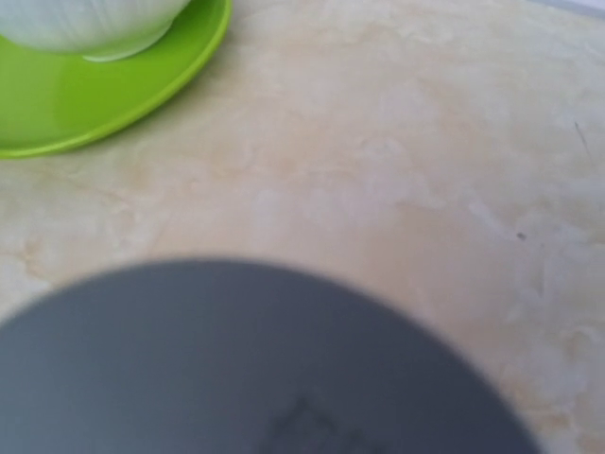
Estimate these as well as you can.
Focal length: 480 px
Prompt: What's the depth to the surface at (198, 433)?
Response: 12.9 cm.

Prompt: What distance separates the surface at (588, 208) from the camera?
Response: 15.8 cm.

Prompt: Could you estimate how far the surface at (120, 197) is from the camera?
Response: 17.4 cm.

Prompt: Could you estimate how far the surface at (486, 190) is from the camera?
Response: 16.5 cm.

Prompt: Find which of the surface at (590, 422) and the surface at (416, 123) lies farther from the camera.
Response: The surface at (416, 123).

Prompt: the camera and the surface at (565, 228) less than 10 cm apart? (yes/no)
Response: No.

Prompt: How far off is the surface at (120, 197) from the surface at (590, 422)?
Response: 17.4 cm.

